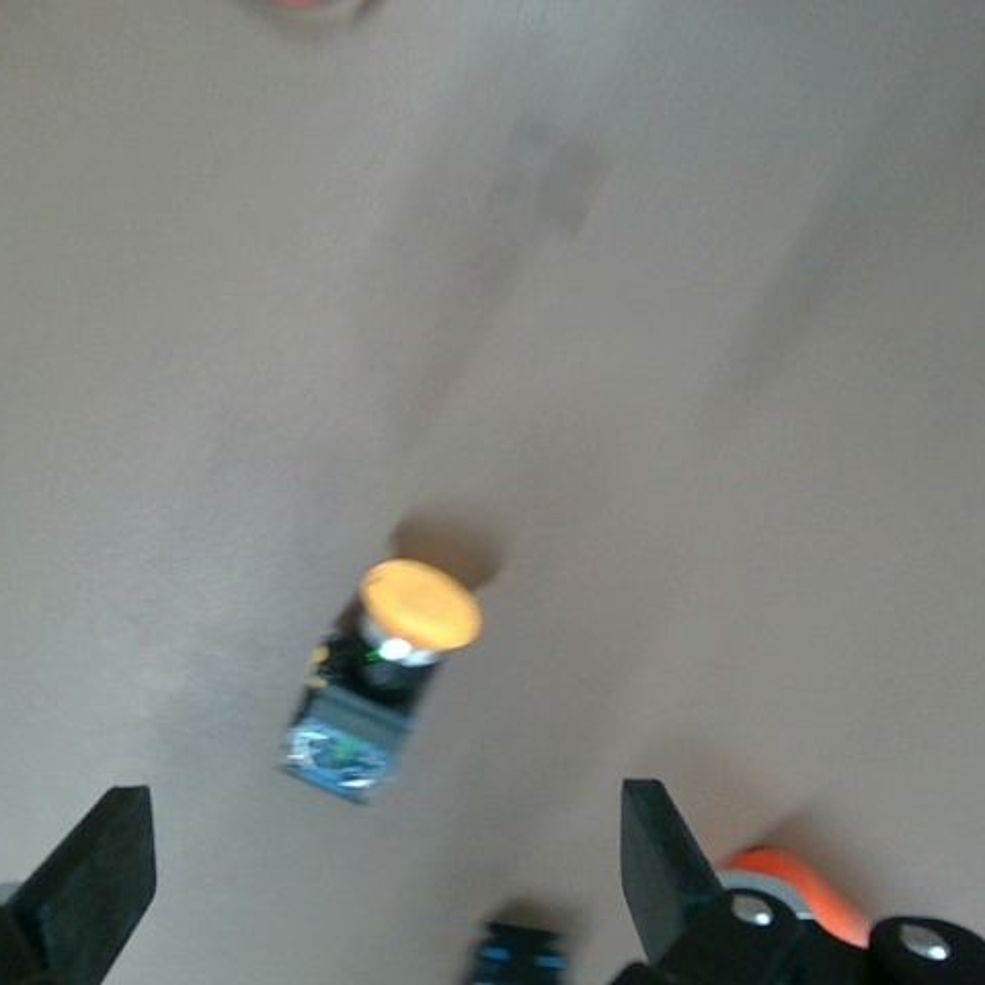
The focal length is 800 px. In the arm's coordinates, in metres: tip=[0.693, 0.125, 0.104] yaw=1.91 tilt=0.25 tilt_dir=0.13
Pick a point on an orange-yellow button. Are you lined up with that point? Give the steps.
Orange-yellow button: pixel (415, 600)
Spot straight below the gripper: (421, 619)
Error right in the picture ≈ -0.002 m
Error up in the picture ≈ 0.003 m
Picture right, in the arm's axes = (cos(yaw), sin(yaw)) = (cos(1.91), sin(1.91)) = (-0.333, 0.943)
Picture up, in the arm's axes = (-sin(yaw), cos(yaw)) = (-0.943, -0.333)
Move = error right · picture right + error up · picture up = -0.002 · (-0.333, 0.943) + 0.003 · (-0.943, -0.333) = (-0.002, -0.003) m
Target = tip + move = (0.693, 0.125) + (-0.002, -0.003) = (0.691, 0.122) m
Length of the move = √((-0.002)² + (-0.003)²) = 0.004 m
Lined up (within 0.02 m)? 0.004 < 0.02, so yes
